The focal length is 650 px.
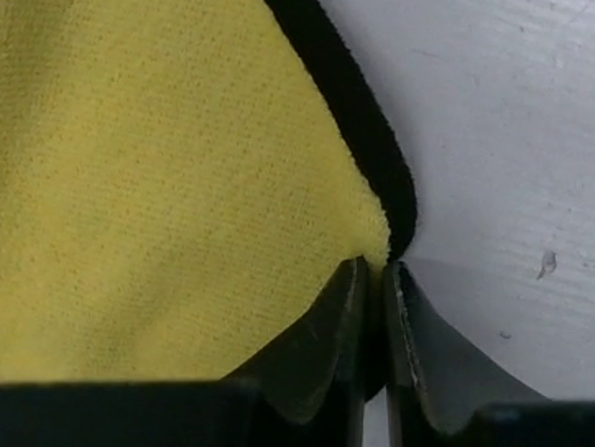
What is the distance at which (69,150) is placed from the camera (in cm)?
14.9

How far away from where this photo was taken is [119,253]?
154mm

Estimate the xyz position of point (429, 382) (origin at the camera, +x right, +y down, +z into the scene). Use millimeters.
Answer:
(17, 20, 80)

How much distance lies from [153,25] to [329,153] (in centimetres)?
4.5

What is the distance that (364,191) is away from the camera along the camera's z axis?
0.141 meters

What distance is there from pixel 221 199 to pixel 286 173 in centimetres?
1.6

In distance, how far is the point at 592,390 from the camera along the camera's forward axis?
5.93 inches

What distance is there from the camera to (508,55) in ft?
0.430

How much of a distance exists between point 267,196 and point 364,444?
2.72 inches

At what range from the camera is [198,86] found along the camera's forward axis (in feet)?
0.462

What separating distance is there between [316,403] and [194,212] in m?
0.083

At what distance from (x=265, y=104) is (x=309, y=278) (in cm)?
4.1

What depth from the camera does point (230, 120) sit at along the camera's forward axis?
0.466 feet

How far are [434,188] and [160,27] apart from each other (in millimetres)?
68

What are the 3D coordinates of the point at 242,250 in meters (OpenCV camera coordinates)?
(-0.012, 0.006, 0.151)

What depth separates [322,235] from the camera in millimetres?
148

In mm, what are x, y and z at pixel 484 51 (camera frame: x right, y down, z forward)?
(39, -36, 132)

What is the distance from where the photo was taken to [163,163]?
0.483 feet
